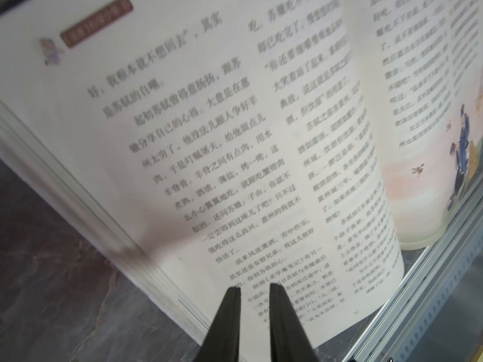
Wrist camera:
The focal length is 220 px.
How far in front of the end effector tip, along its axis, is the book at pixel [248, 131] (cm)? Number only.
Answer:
4.2
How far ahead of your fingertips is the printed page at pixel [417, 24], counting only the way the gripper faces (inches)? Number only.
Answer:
3.6
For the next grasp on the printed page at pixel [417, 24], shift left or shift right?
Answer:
right
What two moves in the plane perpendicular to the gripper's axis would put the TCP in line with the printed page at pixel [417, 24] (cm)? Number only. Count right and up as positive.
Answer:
[9.7, 10.4]
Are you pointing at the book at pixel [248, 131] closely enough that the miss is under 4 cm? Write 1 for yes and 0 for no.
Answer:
0
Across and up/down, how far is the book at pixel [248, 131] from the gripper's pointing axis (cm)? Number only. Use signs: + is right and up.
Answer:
[-0.4, 5.7]
